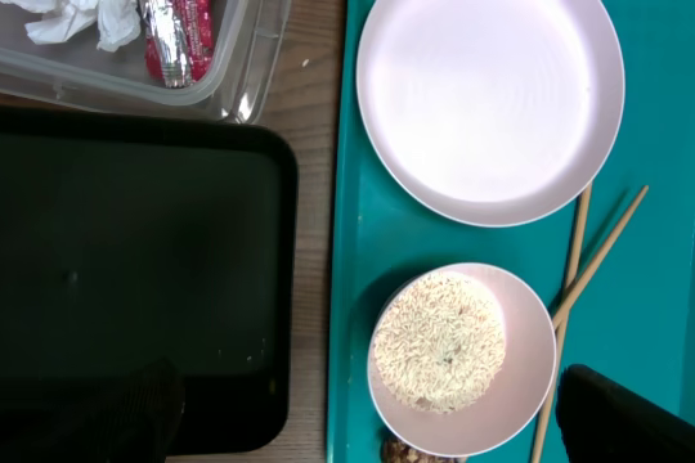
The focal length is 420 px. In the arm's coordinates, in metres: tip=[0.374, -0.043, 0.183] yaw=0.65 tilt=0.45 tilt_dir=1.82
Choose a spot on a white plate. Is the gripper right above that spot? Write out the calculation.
White plate: at (492, 75)
Spot straight below the gripper: (317, 270)
Offset right in the image ≈ 0.117 m
Offset up in the image ≈ 0.134 m
Image right, in the arm's axes = (cos(yaw), sin(yaw)) = (cos(0.65), sin(0.65)) = (0.796, 0.605)
Image up, in the arm's axes = (-sin(yaw), cos(yaw)) = (-0.605, 0.796)
Move = offset right * image right + offset up * image up = 0.117 * (0.796, 0.605) + 0.134 * (-0.605, 0.796) = (0.012, 0.177) m
Goal = tip + move = (0.374, -0.043) + (0.012, 0.177) = (0.386, 0.134) m
Length of the move = sqrt(0.012^2 + 0.177^2) = 0.177 m
Lined up (within 0.02 m)? 0.177 >= 0.02, so no
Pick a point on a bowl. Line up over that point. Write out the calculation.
Bowl: at (457, 435)
Spot straight below the gripper: (317, 270)
Offset right in the image ≈ 0.086 m
Offset up in the image ≈ -0.103 m
Image right, in the arm's axes = (cos(yaw), sin(yaw)) = (cos(0.65), sin(0.65)) = (0.796, 0.605)
Image up, in the arm's axes = (-sin(yaw), cos(yaw)) = (-0.605, 0.796)
Move = offset right * image right + offset up * image up = 0.086 * (0.796, 0.605) + (-0.103) * (-0.605, 0.796) = (0.131, -0.030) m
Goal = tip + move = (0.374, -0.043) + (0.131, -0.030) = (0.505, -0.073) m
Length of the move = sqrt(0.131^2 + (-0.030)^2) = 0.134 m
Lined up before moving (within 0.02 m)? 0.134 >= 0.02, so no
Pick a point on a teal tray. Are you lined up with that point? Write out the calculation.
Teal tray: at (644, 328)
Spot straight below the gripper: (317, 270)
Offset right in the image ≈ 0.254 m
Offset up in the image ≈ -0.050 m
Image right, in the arm's axes = (cos(yaw), sin(yaw)) = (cos(0.65), sin(0.65)) = (0.796, 0.605)
Image up, in the arm's axes = (-sin(yaw), cos(yaw)) = (-0.605, 0.796)
Move = offset right * image right + offset up * image up = 0.254 * (0.796, 0.605) + (-0.050) * (-0.605, 0.796) = (0.232, 0.114) m
Goal = tip + move = (0.374, -0.043) + (0.232, 0.114) = (0.606, 0.071) m
Length of the move = sqrt(0.232^2 + 0.114^2) = 0.258 m
Lined up (within 0.02 m)? 0.258 >= 0.02, so no
